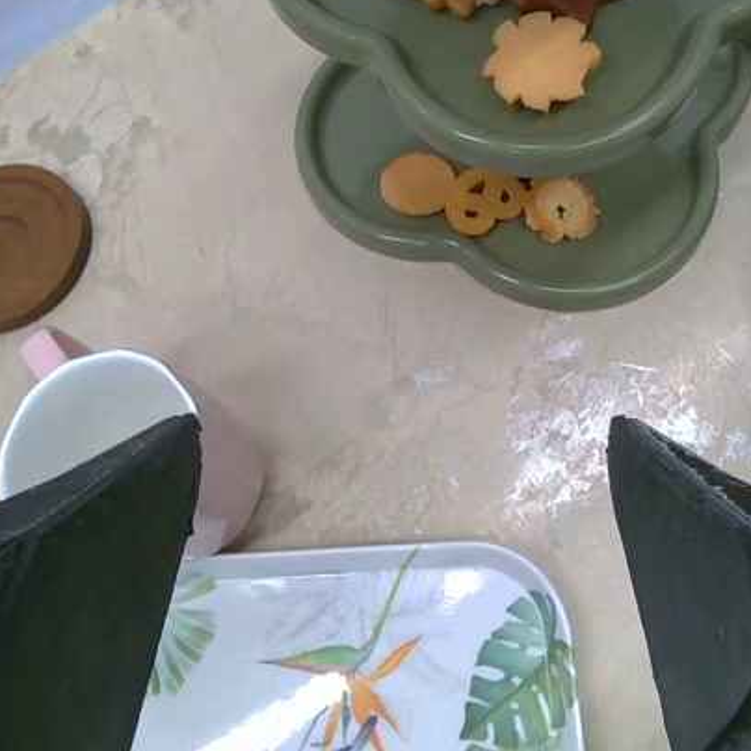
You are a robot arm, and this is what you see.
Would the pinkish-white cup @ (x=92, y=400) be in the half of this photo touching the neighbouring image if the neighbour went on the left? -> yes
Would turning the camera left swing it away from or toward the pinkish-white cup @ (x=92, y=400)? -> toward
